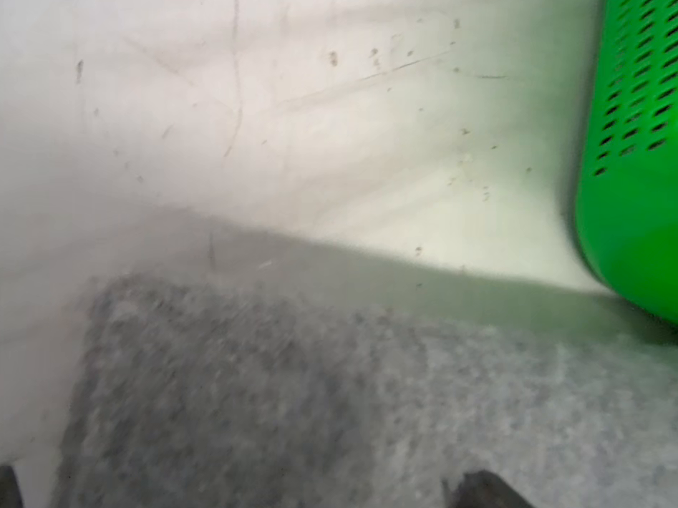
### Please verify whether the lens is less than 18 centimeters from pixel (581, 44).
No.

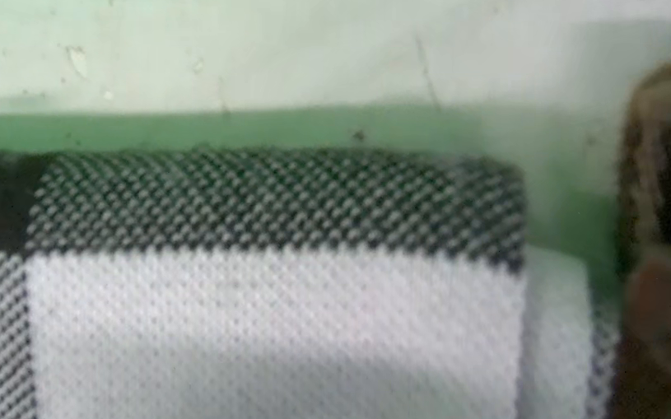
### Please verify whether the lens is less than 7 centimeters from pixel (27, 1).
No.

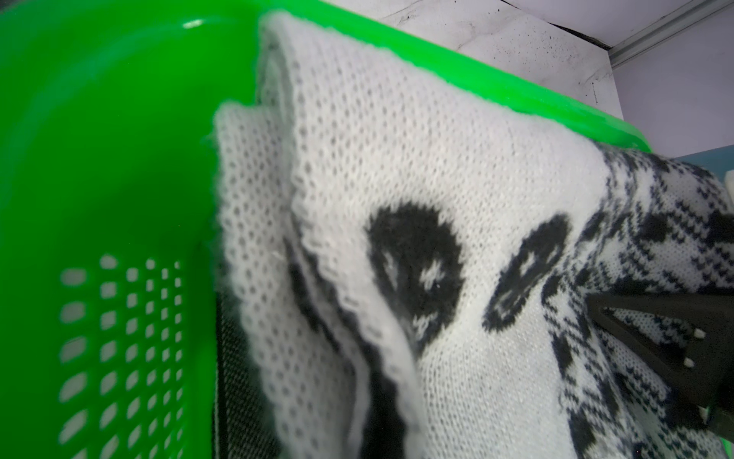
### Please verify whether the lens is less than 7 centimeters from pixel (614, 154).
No.

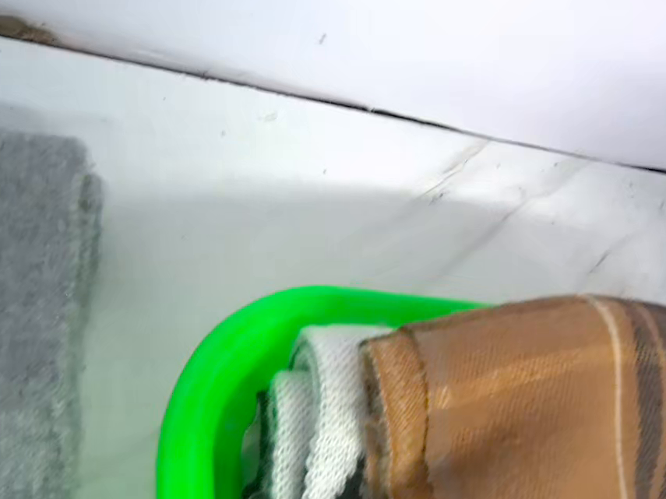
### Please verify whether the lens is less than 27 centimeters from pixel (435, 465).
Yes.

